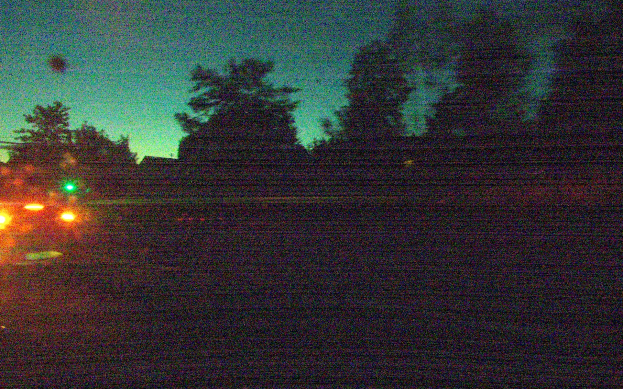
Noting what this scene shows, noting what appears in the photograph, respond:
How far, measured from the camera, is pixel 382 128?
758 inches

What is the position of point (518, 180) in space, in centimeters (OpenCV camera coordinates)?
(926, -59, 1502)

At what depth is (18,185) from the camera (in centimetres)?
4643

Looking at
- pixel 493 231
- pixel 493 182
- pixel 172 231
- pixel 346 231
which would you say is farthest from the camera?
pixel 172 231

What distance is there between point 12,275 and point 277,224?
1075 cm

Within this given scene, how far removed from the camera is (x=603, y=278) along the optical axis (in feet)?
22.9

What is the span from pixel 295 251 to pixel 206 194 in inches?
681

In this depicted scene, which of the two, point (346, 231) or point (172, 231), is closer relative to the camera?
point (346, 231)

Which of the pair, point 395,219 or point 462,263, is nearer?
point 462,263

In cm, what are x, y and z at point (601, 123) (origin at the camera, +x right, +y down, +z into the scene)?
(1165, -276, 1356)

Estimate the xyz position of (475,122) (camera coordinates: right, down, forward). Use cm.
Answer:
(781, -332, 1607)

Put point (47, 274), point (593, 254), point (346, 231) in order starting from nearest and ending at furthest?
point (47, 274) < point (593, 254) < point (346, 231)

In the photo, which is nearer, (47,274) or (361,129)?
(47,274)

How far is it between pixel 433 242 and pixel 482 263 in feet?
10.7

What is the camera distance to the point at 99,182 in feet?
115

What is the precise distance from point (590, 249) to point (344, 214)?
29.4 ft

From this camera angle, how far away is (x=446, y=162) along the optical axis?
683 inches

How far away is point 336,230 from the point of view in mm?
14588

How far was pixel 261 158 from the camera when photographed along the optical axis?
25119mm

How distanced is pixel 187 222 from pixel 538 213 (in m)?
17.0

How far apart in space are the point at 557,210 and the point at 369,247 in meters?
8.74

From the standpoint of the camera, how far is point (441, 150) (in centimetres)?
1660

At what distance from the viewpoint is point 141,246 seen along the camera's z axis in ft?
37.3
